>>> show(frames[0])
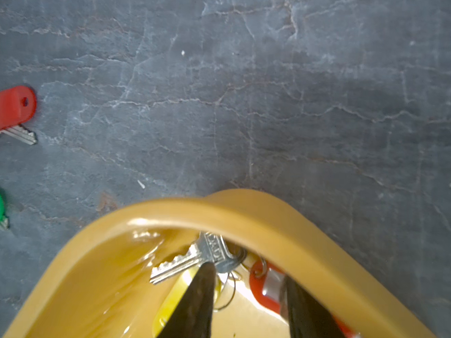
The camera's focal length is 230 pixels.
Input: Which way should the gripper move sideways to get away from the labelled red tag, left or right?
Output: Right
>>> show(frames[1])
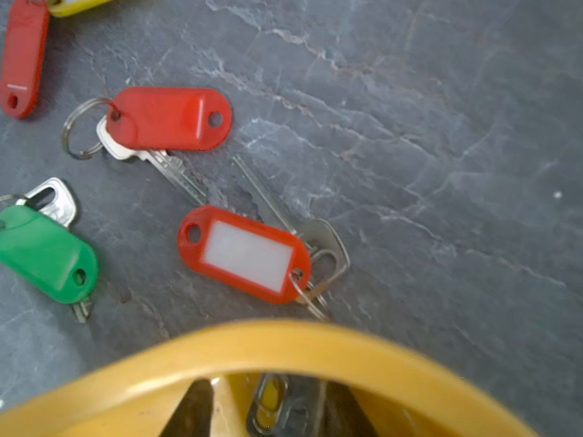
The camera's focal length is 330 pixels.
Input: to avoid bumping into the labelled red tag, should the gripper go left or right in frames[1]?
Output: Right
